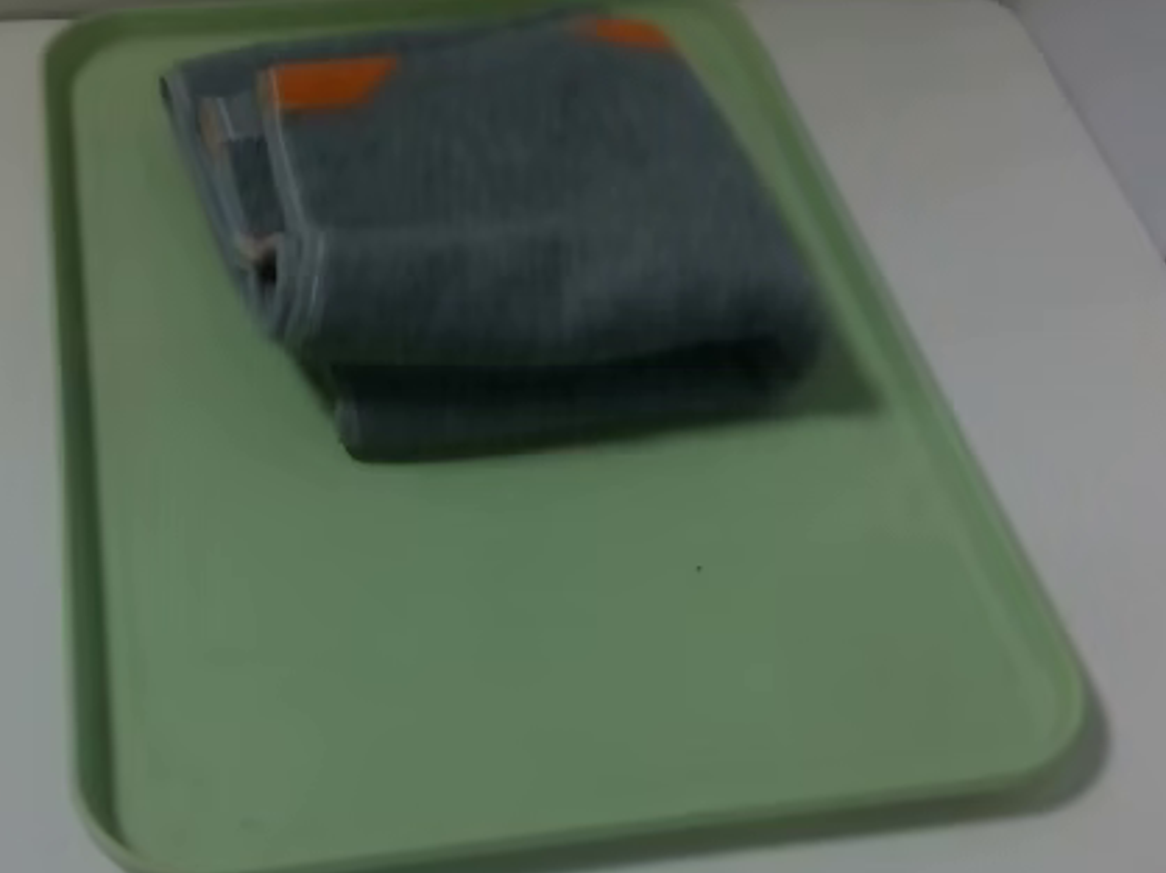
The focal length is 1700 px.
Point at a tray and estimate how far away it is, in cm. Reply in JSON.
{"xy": [347, 665], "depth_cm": 46.2}
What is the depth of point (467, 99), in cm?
54.7
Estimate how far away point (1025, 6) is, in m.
0.657
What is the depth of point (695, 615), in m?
0.478
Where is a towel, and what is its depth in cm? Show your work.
Pixel: (509, 232)
Edge pixels: (226, 263), (772, 203)
Apparent span = √((772 − 226)² + (263 − 203)²) = 549 px
Physical span ≈ 17.1 cm
Depth = focal length × physical span / apparent span = 1700 × 17.1 / 549 = 53.0 cm
